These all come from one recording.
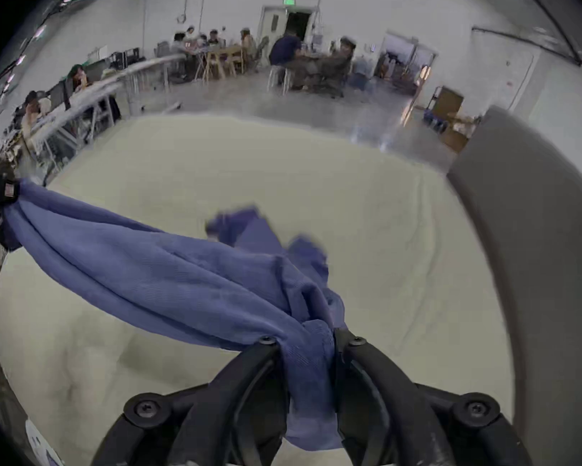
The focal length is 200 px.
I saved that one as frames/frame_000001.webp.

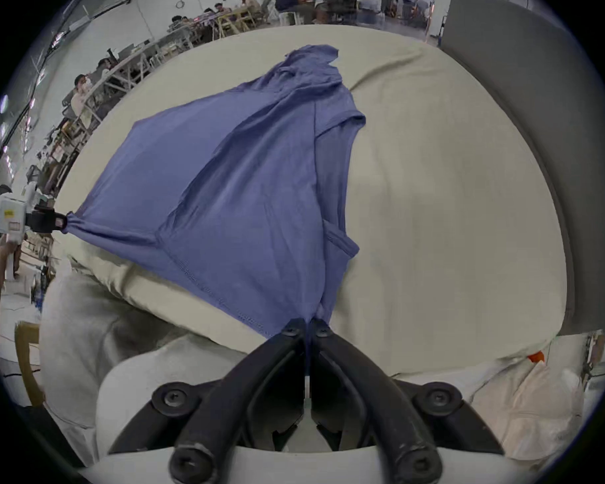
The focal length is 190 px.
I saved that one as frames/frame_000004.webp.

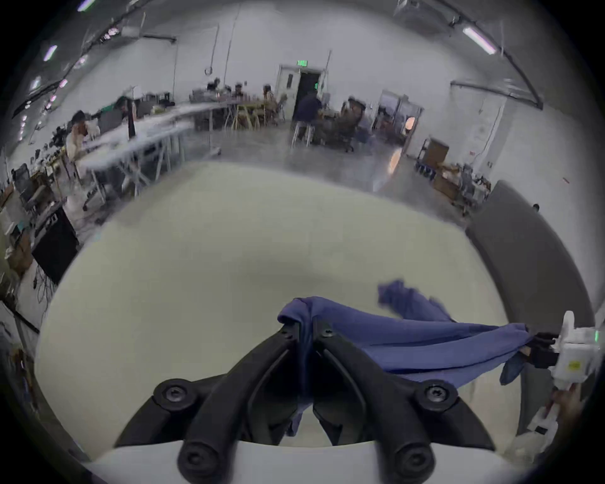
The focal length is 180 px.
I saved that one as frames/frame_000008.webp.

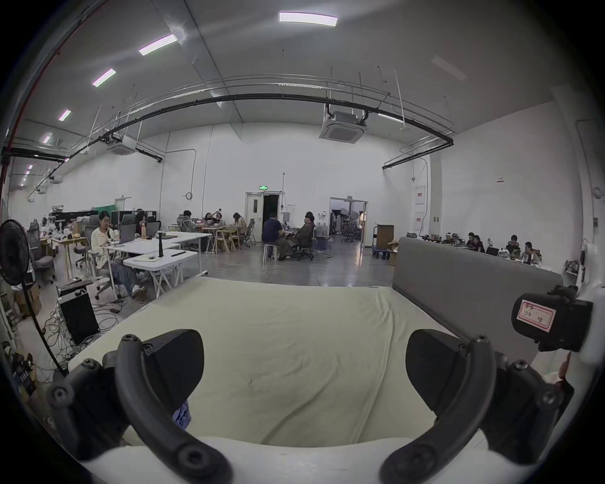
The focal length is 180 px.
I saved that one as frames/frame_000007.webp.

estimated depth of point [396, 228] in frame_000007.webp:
7.557 m.
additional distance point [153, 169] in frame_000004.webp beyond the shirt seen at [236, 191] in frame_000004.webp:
0.034 m.
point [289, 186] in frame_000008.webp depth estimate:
0.829 m.
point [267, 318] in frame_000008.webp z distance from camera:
0.375 m.
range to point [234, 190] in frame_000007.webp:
6.907 m.
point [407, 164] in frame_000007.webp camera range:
7.176 m.
